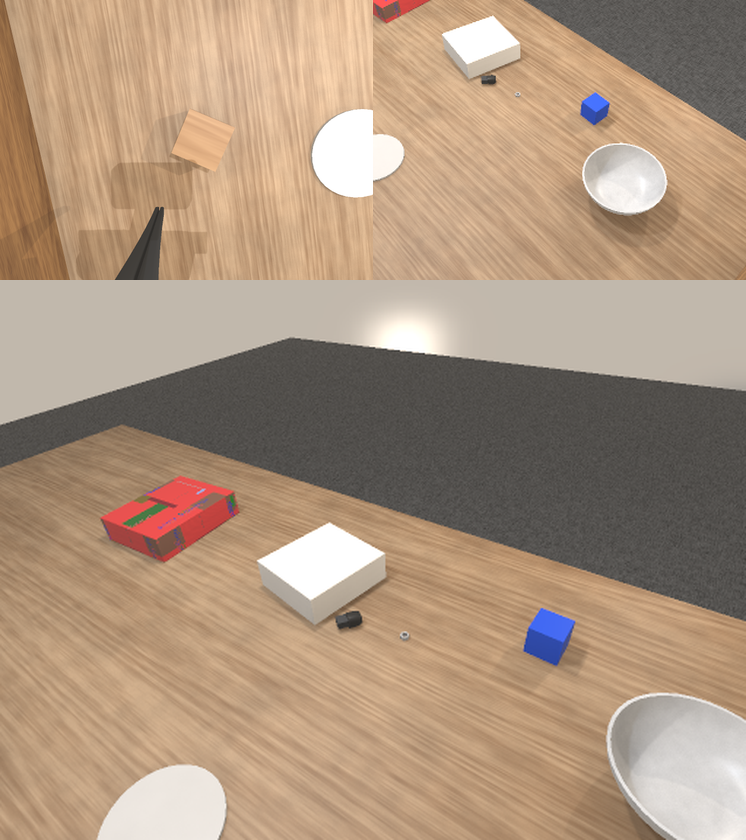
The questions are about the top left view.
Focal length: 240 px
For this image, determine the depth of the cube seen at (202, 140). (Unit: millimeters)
239 mm
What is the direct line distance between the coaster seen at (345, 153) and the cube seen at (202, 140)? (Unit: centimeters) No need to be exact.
17 cm
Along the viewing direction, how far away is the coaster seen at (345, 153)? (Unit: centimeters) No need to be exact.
27 cm
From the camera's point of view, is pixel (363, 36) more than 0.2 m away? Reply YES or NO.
YES
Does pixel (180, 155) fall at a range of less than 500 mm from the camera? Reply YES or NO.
YES
